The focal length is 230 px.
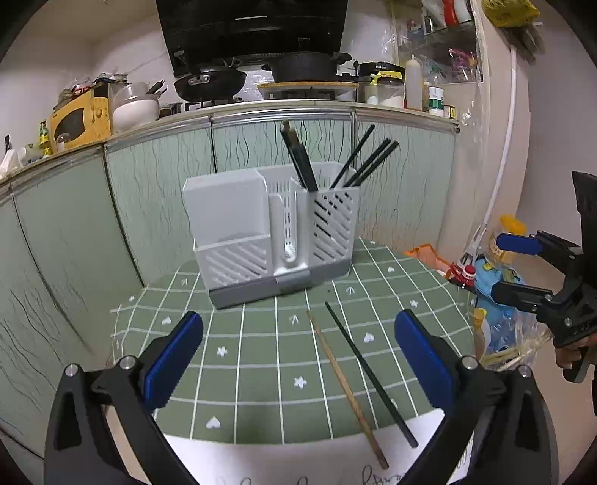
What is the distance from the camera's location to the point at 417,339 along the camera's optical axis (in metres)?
0.08

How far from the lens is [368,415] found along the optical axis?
0.19m

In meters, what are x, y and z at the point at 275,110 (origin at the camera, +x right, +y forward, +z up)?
(-0.068, 0.630, 0.405)

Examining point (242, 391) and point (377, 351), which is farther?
point (377, 351)

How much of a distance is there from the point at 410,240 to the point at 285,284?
73.5 centimetres

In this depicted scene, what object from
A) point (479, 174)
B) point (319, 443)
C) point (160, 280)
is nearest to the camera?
point (319, 443)

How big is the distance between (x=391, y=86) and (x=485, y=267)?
775mm

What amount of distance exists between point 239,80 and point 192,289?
2.921 ft

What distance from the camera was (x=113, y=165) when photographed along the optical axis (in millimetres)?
622

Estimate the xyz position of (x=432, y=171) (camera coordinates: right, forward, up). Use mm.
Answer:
(508, 753, 273)

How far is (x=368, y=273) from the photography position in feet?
1.35

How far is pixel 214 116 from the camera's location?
0.62m

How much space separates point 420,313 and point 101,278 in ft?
3.07

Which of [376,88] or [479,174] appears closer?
[479,174]

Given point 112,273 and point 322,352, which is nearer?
point 322,352

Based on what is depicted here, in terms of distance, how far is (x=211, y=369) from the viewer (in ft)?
0.79

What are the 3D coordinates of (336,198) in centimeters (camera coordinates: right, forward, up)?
(5.2, 31.4, 6.0)

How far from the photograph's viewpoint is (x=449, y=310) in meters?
0.31

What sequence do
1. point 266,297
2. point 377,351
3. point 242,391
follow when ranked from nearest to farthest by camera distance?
1. point 242,391
2. point 377,351
3. point 266,297

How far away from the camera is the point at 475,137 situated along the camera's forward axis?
22.90 inches

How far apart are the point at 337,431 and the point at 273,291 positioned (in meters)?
0.22

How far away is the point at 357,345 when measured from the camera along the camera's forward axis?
27.3cm

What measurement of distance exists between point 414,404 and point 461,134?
0.91m
